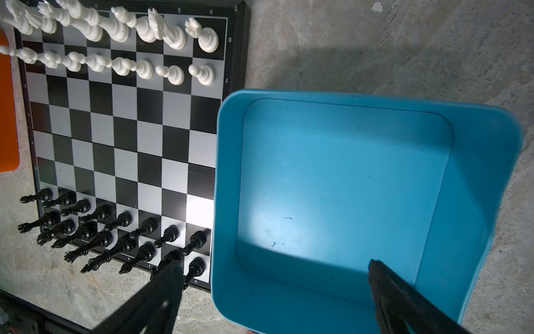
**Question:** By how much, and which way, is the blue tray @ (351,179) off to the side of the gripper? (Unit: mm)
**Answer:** Right by 74 mm.

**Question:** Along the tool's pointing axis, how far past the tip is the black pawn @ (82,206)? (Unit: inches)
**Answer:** 4.9 in.

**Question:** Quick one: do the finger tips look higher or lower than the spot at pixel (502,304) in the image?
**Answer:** Higher.

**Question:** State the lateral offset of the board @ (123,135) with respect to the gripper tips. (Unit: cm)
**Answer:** Left by 16.5 cm.

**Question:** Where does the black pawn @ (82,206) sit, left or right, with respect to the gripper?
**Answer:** Left.

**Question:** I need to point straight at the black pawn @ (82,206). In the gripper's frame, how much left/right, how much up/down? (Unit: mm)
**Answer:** Left by 234 mm, down by 59 mm.

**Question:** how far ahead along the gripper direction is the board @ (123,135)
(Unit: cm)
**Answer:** 13.8 cm.

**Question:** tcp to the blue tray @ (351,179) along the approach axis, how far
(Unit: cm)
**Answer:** 9.0 cm.

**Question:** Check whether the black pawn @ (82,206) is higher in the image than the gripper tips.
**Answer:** Yes.

